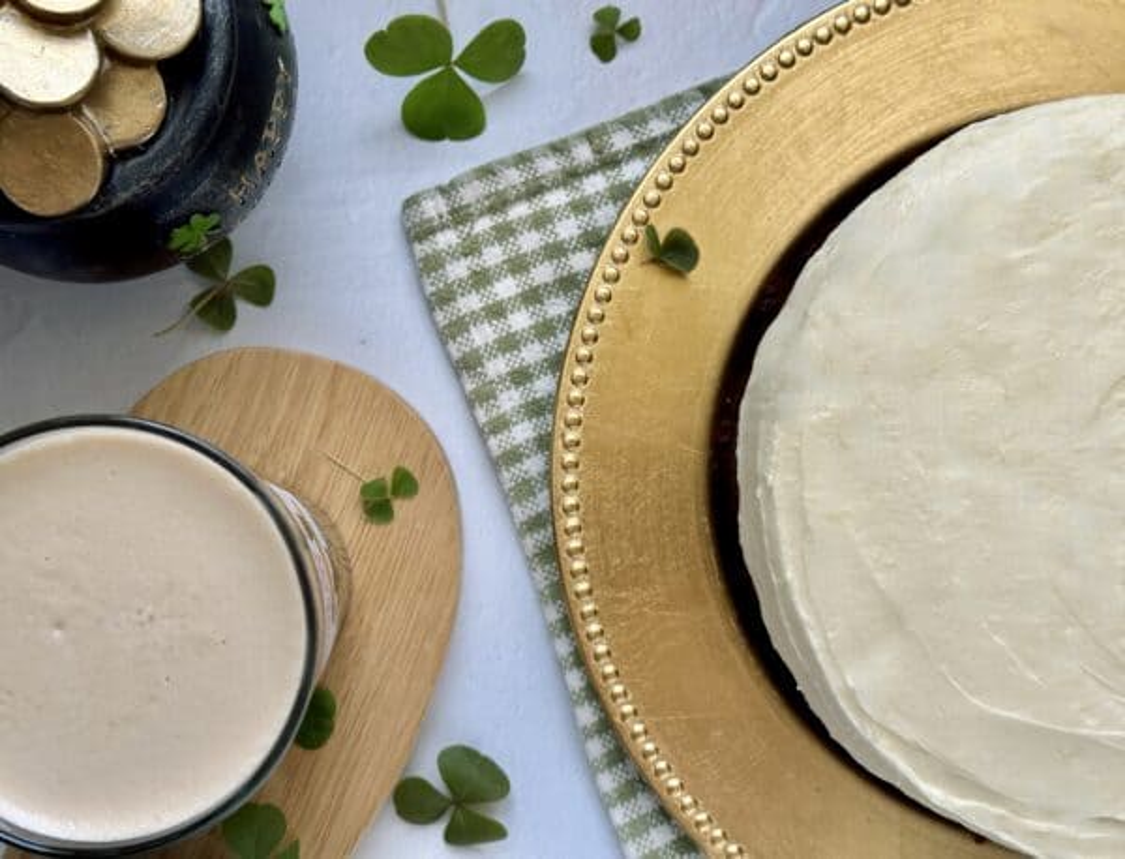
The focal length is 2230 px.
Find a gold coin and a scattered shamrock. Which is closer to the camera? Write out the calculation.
Gold coin: at (126, 104), depth ≈ 59.7 cm
Scattered shamrock: at (445, 81), depth ≈ 70.4 cm
Depths: 59.7 < 70.4
Answer: gold coin
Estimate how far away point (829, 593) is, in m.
0.609
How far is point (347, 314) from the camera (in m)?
0.718
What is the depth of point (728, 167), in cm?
65.0
